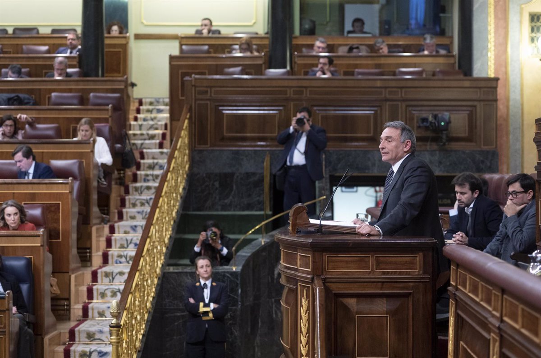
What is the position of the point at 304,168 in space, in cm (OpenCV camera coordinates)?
(34, -11, 1406)

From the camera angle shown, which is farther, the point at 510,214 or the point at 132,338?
the point at 132,338

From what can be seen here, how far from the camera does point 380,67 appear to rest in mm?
19187

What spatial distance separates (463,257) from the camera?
4.94 m

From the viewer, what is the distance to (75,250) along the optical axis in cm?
1200

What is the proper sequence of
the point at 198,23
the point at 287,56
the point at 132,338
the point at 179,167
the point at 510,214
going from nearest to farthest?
the point at 510,214, the point at 132,338, the point at 179,167, the point at 287,56, the point at 198,23

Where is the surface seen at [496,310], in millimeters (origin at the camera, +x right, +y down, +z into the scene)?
(674, 393, 4316)

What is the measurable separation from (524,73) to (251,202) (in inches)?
185

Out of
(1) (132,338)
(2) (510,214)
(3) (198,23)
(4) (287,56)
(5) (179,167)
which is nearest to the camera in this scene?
(2) (510,214)

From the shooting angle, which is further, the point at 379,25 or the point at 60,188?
the point at 379,25

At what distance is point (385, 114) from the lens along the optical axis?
1648 cm

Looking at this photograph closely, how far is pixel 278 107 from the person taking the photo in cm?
1656

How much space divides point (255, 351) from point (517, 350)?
800 cm

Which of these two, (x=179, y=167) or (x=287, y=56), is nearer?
(x=179, y=167)

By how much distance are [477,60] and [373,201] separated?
2.54 meters

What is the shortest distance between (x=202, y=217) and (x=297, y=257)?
8894mm

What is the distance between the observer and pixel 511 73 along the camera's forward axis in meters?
18.7

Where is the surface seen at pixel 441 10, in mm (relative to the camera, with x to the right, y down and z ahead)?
(2909, -2860, 24578)

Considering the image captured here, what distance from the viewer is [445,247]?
18.0 ft

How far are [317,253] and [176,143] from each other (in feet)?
27.9

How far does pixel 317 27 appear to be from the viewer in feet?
84.8

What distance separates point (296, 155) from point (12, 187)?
10.9 feet

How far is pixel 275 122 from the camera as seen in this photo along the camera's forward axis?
1648 centimetres
